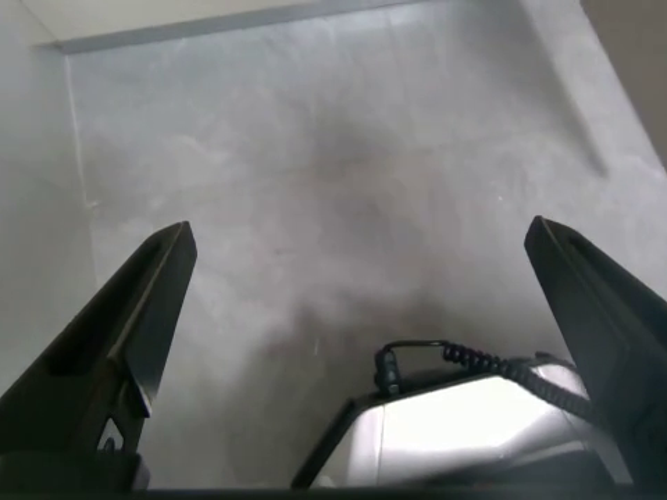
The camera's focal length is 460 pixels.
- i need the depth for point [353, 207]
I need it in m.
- 0.745 metres.
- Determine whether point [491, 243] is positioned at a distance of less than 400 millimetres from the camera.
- No.
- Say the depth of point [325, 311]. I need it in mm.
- 718 millimetres.
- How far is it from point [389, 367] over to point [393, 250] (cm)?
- 27.0 centimetres.
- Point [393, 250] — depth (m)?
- 0.738 metres.
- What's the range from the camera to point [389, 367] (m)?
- 0.504 metres.
